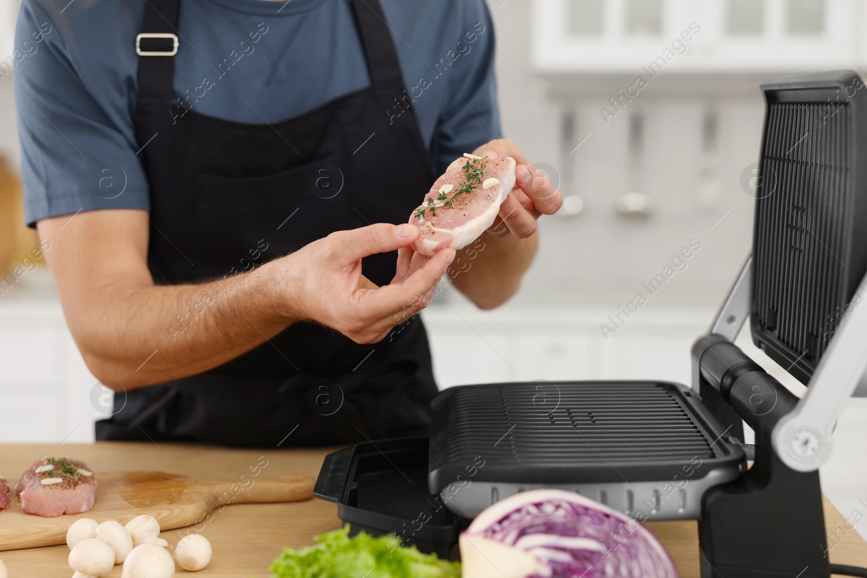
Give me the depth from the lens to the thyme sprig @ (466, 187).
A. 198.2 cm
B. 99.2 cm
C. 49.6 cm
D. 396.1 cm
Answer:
B
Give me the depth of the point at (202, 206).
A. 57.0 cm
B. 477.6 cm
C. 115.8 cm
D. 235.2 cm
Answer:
C
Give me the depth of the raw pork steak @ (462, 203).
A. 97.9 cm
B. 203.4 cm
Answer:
A
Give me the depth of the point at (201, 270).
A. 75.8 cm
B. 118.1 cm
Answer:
B
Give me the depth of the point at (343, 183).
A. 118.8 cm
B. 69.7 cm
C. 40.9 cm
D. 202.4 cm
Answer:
A
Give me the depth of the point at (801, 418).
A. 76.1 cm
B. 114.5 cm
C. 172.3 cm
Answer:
A
